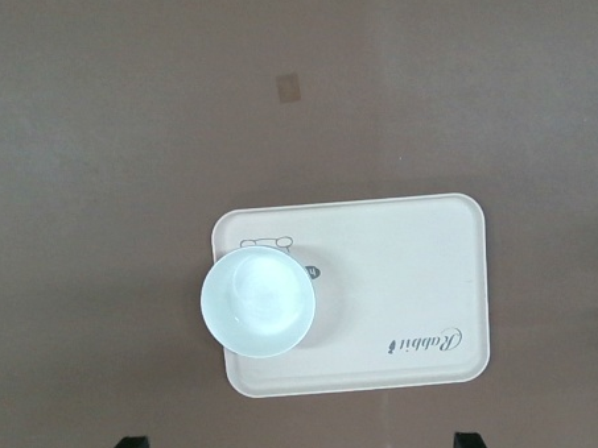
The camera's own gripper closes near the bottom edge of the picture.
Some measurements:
Relative to the gripper, the white bowl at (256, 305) is on the left.
The fingertips would come level with the white bowl after a forward move of 41 centimetres.
The left/right displacement of the tray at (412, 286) relative to the tool tip is 10 centimetres to the right.
Measured along the approach axis, the fingertips are short of the tray by 42 centimetres.
